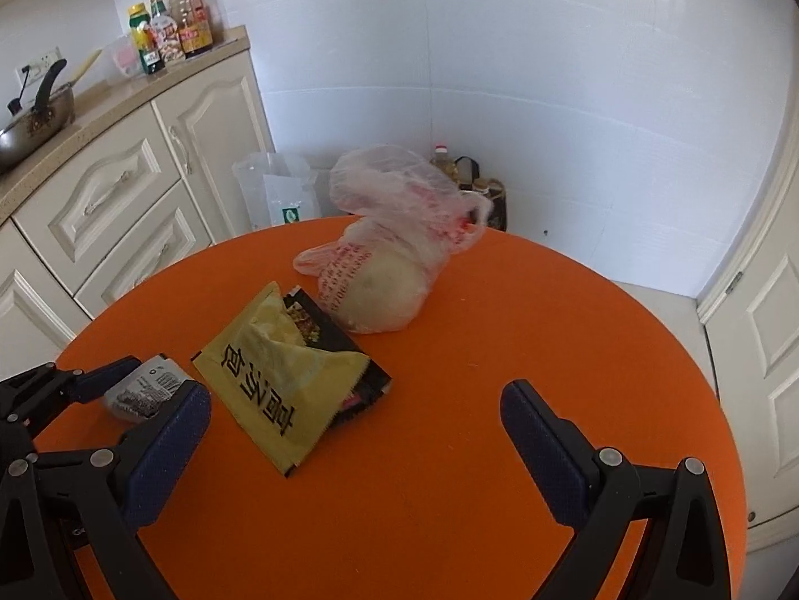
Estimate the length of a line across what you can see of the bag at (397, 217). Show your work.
Real span ≈ 10.7 cm
Opposite edges: (334, 319), (432, 163)
Apparent span = √((432 − 334)² + (319 − 163)²) = 184 px
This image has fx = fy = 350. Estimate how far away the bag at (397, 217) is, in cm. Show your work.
Distance from the camera = focal length × real span ÷ apparent span = 350 × 10.7 ÷ 184 = 20.4 cm
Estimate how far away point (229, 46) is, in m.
0.774
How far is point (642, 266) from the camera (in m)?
0.928
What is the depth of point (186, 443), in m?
0.085
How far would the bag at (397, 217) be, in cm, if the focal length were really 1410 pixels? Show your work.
Distance from the camera = focal length × real span ÷ apparent span = 1410 × 10.7 ÷ 184 = 82.0 cm
